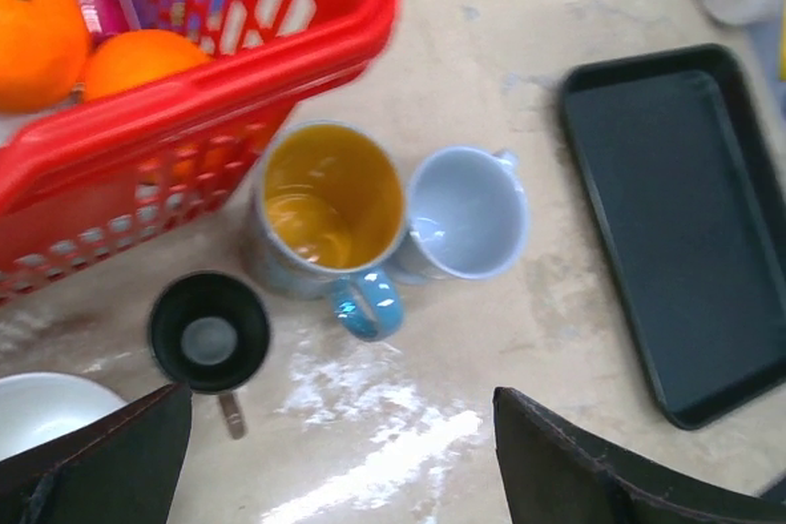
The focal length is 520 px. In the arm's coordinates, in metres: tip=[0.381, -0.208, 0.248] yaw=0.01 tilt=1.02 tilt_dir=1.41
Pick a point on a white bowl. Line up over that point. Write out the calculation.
White bowl: at (16, 412)
Where the gripper would land: (262, 394)
Offset right in the image ≈ -0.139 m
Offset up in the image ≈ -0.011 m
Image right, in the arm's axes = (cos(yaw), sin(yaw)) = (cos(0.01), sin(0.01)) = (1.000, 0.010)
Image up, in the arm's axes = (-sin(yaw), cos(yaw)) = (-0.010, 1.000)
Move = offset right × image right + offset up × image up = -0.139 × (1.000, 0.010) + (-0.011) × (-0.010, 1.000) = (-0.139, -0.012) m
Target = tip + move = (0.381, -0.208) + (-0.139, -0.012) = (0.242, -0.220) m
Length of the move = √((-0.139)² + (-0.012)²) = 0.140 m
Lined up before the move (within 0.02 m)? 0.140 ≥ 0.02, so no
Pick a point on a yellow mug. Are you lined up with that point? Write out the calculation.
Yellow mug: at (326, 216)
Where the gripper would land: (262, 394)
Offset right in the image ≈ 0.040 m
Offset up in the image ≈ 0.130 m
Image right, in the arm's axes = (cos(yaw), sin(yaw)) = (cos(0.01), sin(0.01)) = (1.000, 0.010)
Image up, in the arm's axes = (-sin(yaw), cos(yaw)) = (-0.010, 1.000)
Move = offset right × image right + offset up × image up = 0.040 × (1.000, 0.010) + 0.130 × (-0.010, 1.000) = (0.039, 0.130) m
Target = tip + move = (0.381, -0.208) + (0.039, 0.130) = (0.420, -0.078) m
Length of the move = √(0.039² + 0.130²) = 0.136 m
Lined up (within 0.02 m)? 0.136 ≥ 0.02, so no
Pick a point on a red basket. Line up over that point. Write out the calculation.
Red basket: at (31, 189)
Where the gripper would land: (262, 394)
Offset right in the image ≈ -0.081 m
Offset up in the image ≈ 0.050 m
Image right, in the arm's axes = (cos(yaw), sin(yaw)) = (cos(0.01), sin(0.01)) = (1.000, 0.010)
Image up, in the arm's axes = (-sin(yaw), cos(yaw)) = (-0.010, 1.000)
Move = offset right × image right + offset up × image up = -0.081 × (1.000, 0.010) + 0.050 × (-0.010, 1.000) = (-0.082, 0.049) m
Target = tip + move = (0.381, -0.208) + (-0.082, 0.049) = (0.299, -0.159) m
Length of the move = √((-0.082)² + 0.049²) = 0.096 m
Lined up before the move (within 0.02 m)? 0.096 ≥ 0.02, so no
